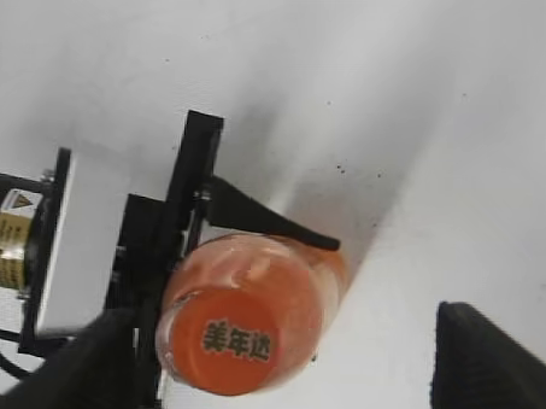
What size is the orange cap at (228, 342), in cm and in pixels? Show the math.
Physical size ≈ 3.0 cm
Opposite edges: (169, 342), (277, 342)
Apparent size = 277 - 169 = 108 px
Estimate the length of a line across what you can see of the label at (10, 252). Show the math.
Physical size ≈ 4.5 cm
Opposite edges: (4, 286), (22, 191)
Apparent size = √((22 - 4)² + (286 - 191)²) = 97 px
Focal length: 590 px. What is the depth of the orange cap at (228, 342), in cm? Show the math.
Distance from the camera = focal length · physical size / apparent size = 590 · 3.0 / 108 = 16.4 cm
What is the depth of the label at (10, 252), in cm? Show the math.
Distance from the camera = focal length · physical size / apparent size = 590 · 4.5 / 97 = 27.4 cm
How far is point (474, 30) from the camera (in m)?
0.388
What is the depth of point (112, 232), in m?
0.216
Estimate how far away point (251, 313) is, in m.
0.165
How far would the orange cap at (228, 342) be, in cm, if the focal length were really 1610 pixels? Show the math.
Distance from the camera = focal length · physical size / apparent size = 1610 · 3.0 / 108 = 44.7 cm
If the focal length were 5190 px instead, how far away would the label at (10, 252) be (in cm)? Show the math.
Distance from the camera = focal length · physical size / apparent size = 5190 · 4.5 / 97 = 240.8 cm
